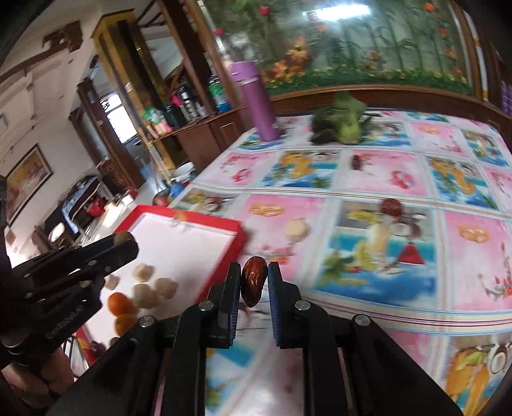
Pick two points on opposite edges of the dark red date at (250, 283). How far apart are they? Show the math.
True size ≈ 3.0 cm
Endpoints: (245, 303), (259, 256)
Size in the image = √((259 - 245)² + (303 - 256)²) = 49 px
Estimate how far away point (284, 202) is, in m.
0.28
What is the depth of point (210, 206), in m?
0.34
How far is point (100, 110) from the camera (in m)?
2.31
